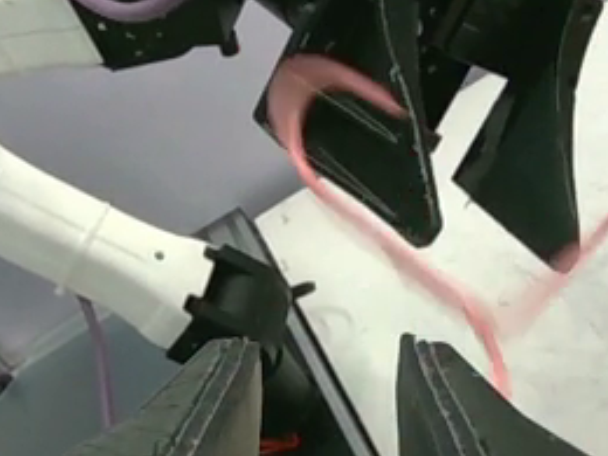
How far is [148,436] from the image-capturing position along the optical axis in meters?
0.098

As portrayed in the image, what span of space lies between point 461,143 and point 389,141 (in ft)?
1.840

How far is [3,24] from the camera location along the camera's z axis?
0.461m

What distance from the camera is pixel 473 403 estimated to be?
0.106 metres

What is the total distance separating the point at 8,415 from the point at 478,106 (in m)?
0.541

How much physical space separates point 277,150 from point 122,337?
0.777 feet

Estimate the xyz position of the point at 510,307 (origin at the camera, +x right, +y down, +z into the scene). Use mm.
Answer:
(157, 60, 694)

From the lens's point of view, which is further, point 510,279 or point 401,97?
point 510,279

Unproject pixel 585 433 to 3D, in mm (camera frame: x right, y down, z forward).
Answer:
(182, 133, 588)

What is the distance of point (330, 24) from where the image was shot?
331mm

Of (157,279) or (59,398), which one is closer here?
(157,279)

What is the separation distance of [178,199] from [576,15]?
59.0 centimetres

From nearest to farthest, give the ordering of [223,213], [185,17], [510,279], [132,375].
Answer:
[185,17] → [510,279] → [132,375] → [223,213]

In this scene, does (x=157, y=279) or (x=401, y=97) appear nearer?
(x=401, y=97)

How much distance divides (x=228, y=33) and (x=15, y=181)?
222 millimetres

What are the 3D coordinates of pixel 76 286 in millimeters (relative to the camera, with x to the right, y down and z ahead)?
(-148, 38, 605)

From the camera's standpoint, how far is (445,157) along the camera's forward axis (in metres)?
0.862

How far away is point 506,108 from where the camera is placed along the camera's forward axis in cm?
39.7

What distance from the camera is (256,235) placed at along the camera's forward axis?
2.985 ft

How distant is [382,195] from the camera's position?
1.043ft

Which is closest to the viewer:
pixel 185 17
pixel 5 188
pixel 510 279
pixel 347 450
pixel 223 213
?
pixel 185 17

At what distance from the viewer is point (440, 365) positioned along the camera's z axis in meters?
0.123

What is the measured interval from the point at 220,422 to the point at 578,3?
0.315 meters
